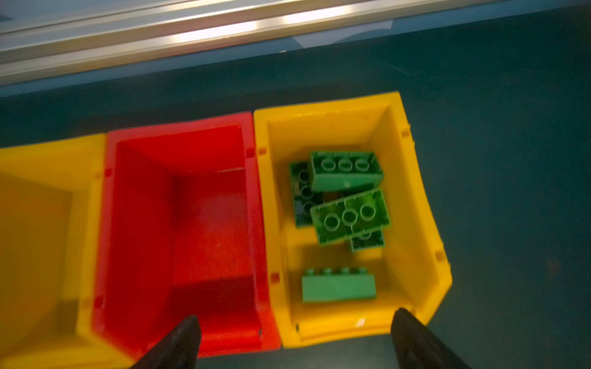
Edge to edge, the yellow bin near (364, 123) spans 4.8 in.
